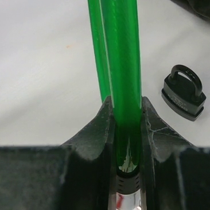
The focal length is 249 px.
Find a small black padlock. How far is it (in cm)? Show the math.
Location: (184, 91)
Opposite edges: (166, 77), (203, 107)
Apparent size = sqrt((203 - 166)^2 + (107 - 77)^2) = 48 px
Actual size: about 5.5 cm
Depth = focal length * actual size / apparent size = 249 * 5.5 / 48 = 28.5 cm
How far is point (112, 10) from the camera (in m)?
0.084
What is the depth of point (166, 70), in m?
0.363
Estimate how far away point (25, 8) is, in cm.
45.3
